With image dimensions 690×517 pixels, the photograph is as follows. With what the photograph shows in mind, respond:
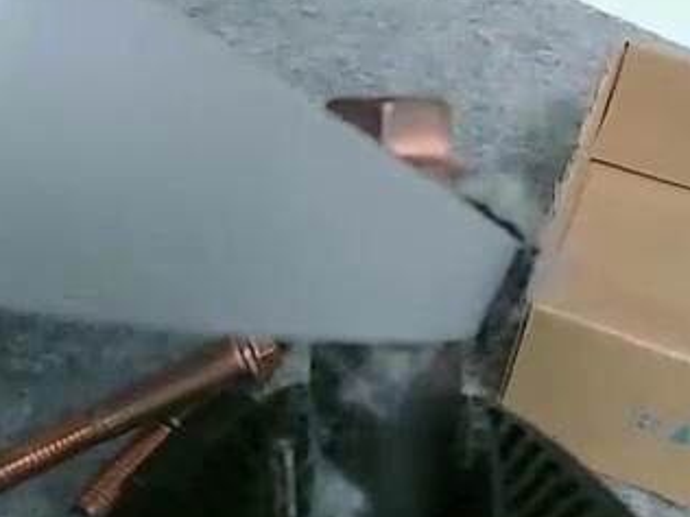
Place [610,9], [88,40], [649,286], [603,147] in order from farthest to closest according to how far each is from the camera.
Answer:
[610,9] > [603,147] > [649,286] > [88,40]

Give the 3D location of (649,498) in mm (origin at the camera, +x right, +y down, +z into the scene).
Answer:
(78, 62, 250)

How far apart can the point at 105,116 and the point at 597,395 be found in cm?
19.2

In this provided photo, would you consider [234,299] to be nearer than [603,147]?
Yes

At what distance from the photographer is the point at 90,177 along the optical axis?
0.067m

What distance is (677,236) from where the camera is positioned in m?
0.336

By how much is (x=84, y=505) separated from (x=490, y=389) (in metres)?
0.109

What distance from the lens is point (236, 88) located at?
0.069 metres

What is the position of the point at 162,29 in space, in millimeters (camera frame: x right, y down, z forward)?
(-12, -15, 65)

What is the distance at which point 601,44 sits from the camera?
1.459 ft

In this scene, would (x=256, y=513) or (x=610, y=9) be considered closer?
(x=256, y=513)

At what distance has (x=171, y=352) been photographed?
270 mm

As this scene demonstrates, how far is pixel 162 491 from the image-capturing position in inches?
4.11

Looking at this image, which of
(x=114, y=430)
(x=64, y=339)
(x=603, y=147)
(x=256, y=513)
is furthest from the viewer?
(x=603, y=147)

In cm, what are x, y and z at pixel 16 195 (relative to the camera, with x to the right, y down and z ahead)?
(-2.1, -0.4, 6.6)

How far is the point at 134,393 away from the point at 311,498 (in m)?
0.130

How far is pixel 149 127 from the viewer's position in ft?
0.218

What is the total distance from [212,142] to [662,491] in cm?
21.1

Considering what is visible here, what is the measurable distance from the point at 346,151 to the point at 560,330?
0.161m

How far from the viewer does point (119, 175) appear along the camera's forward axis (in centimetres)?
6.7

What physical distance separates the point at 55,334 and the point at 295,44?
182mm

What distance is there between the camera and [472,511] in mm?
119

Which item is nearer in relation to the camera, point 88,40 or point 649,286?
point 88,40
